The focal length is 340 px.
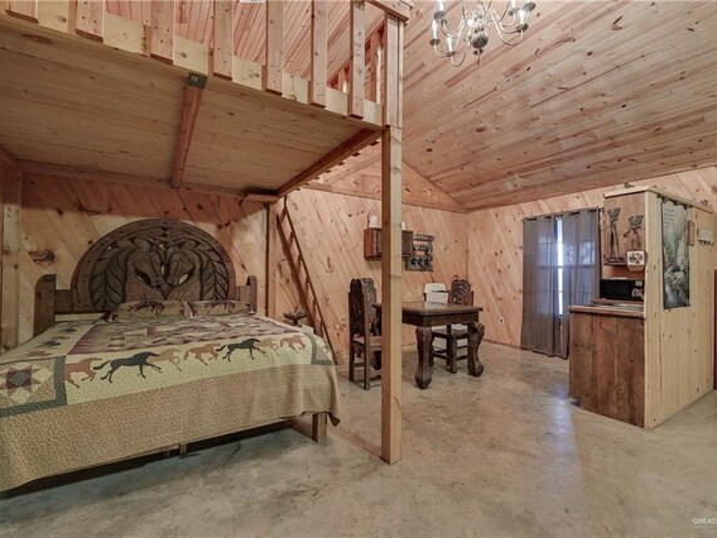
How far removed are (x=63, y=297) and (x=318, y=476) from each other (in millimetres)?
3048

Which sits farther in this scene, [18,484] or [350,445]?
[350,445]

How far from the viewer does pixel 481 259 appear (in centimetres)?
607

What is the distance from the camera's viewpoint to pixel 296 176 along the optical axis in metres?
3.54

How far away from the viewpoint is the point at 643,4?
2548 millimetres

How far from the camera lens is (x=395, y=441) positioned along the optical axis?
2.15 metres

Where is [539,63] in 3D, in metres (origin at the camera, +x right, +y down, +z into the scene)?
(1.75, -1.98, 3.29)

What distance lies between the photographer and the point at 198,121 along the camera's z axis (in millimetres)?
2268

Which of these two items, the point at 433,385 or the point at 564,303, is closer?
the point at 433,385

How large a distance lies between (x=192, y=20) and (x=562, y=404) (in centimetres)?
480

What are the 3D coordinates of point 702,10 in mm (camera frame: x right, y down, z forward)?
(2479, -1859, 2444)

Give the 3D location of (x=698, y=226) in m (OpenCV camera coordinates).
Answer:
(3.22, -0.40, 3.21)

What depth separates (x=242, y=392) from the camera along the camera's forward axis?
2074 millimetres

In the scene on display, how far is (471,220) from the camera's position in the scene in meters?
6.23

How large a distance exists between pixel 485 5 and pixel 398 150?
5.56 ft

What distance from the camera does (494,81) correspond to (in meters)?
3.66

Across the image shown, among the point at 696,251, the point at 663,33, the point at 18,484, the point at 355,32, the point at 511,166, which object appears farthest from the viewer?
the point at 511,166

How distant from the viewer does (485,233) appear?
5987 millimetres

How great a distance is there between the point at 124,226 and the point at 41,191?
71cm

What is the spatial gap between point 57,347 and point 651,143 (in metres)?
5.48

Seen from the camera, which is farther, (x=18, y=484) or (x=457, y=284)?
(x=457, y=284)

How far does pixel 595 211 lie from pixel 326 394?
14.1ft

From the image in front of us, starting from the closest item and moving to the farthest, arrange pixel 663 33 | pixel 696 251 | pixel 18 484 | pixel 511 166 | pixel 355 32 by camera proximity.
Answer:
pixel 18 484, pixel 355 32, pixel 663 33, pixel 696 251, pixel 511 166
